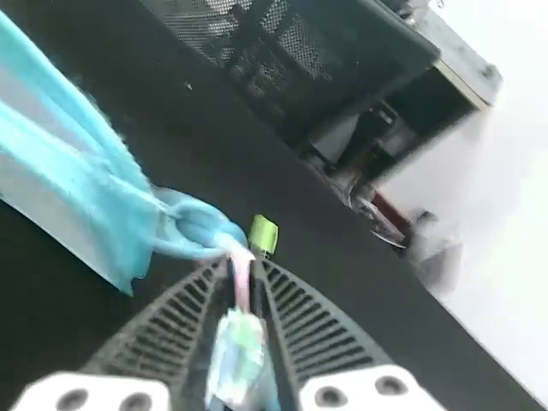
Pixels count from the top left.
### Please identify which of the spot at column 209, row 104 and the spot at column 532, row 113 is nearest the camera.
The spot at column 209, row 104

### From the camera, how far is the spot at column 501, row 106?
48.4 inches

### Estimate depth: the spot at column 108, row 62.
16.5 inches

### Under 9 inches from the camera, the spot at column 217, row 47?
No

